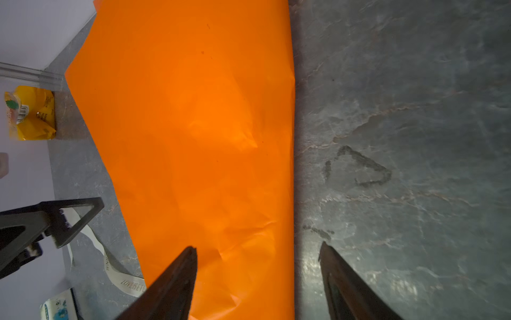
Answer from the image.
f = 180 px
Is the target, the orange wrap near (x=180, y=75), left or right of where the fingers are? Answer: Left!
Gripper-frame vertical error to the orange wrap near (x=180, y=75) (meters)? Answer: The gripper should go 0.073 m up.
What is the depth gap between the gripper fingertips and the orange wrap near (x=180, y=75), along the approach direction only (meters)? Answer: That'd be 0.133 m.
